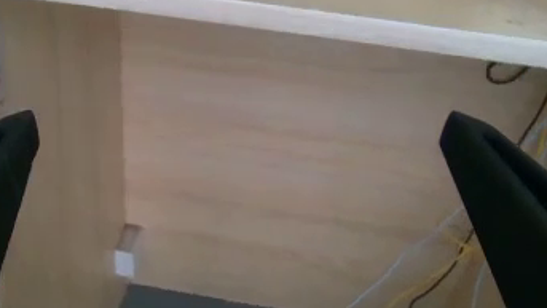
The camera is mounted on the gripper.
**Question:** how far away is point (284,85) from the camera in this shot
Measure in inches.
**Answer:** Maybe 35.3 inches.

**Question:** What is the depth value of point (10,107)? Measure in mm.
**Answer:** Somewhere near 532 millimeters.

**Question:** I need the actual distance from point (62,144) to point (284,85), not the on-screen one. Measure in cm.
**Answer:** roughly 38.9 centimeters

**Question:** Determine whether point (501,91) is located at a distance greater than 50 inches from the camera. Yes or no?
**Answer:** No

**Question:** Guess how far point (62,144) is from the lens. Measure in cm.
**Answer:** 68.1 centimeters, roughly.

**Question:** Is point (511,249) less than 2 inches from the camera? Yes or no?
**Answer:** No

